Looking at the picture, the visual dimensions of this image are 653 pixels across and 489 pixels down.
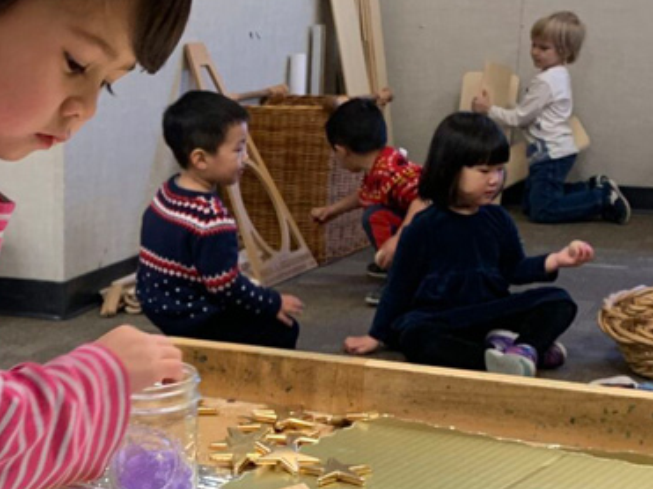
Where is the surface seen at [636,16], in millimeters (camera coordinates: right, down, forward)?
(1408, -1058, 6592)

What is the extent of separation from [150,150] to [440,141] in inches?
53.8

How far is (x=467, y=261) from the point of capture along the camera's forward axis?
140 inches

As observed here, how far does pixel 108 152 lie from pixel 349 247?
1491 mm

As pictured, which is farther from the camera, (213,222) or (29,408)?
(213,222)

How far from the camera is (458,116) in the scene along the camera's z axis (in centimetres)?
354

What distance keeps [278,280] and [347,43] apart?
1.92 meters

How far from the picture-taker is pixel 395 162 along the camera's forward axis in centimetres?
467

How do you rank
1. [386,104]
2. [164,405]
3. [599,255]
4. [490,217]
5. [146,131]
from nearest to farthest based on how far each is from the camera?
[164,405], [490,217], [146,131], [599,255], [386,104]

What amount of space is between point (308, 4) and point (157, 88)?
1754 millimetres

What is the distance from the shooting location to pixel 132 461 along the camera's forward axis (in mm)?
1095

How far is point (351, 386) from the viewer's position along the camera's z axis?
54.1 inches

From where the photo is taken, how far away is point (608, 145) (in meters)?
6.76

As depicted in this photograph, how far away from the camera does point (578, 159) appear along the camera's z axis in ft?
22.3

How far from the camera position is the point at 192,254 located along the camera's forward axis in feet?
10.00

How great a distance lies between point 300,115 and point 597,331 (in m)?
1.46

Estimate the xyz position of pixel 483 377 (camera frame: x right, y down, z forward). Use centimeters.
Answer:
(15, 13, 133)

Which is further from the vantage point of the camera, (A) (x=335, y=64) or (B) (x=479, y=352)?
(A) (x=335, y=64)

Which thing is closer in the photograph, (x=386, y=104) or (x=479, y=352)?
(x=479, y=352)

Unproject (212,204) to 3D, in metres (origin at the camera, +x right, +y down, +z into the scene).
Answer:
(-0.26, -0.09, 3.02)

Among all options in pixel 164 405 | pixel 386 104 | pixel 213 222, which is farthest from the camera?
pixel 386 104

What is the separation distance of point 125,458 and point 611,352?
2.99 m

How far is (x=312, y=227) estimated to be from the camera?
515 centimetres
